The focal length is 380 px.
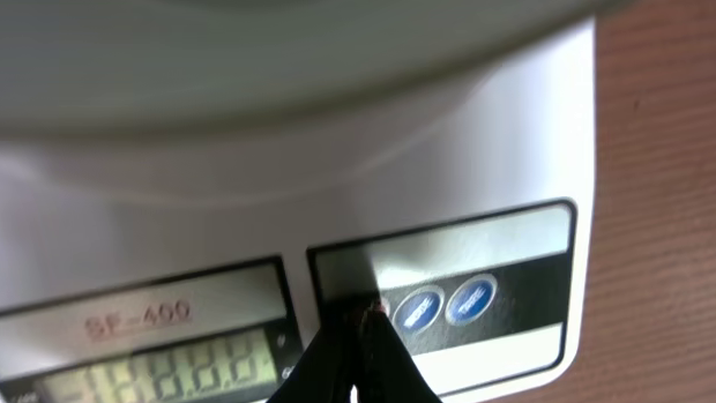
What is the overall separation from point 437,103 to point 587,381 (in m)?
0.119

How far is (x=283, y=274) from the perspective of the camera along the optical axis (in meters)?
0.086

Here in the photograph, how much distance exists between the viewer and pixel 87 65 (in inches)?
3.14

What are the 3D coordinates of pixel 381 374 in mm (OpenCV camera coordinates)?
(4, 31, 66)

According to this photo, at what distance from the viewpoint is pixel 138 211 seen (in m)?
0.077

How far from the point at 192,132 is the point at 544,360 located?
113 millimetres

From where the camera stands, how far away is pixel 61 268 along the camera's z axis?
78mm

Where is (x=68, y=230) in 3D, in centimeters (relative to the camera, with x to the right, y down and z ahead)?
(-5.9, 0.6, 7.6)

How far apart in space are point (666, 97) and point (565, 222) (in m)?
0.060

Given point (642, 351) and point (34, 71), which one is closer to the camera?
point (34, 71)

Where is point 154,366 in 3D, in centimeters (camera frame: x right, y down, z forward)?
(-4.9, 4.0, 8.9)

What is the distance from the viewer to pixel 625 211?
121mm

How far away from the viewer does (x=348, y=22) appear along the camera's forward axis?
0.089 meters

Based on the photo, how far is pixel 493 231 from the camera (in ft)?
0.300

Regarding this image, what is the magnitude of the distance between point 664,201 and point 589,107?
61mm

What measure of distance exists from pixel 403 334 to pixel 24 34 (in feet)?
0.365

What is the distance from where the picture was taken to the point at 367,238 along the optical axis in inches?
3.40

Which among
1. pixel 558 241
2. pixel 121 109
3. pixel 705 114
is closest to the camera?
pixel 121 109

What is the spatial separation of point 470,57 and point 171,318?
0.297 ft

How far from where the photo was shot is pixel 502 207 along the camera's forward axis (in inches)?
3.55

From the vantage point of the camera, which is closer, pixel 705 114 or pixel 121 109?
pixel 121 109

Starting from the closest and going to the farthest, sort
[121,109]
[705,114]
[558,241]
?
[121,109], [558,241], [705,114]

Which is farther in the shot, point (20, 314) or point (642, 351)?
point (642, 351)
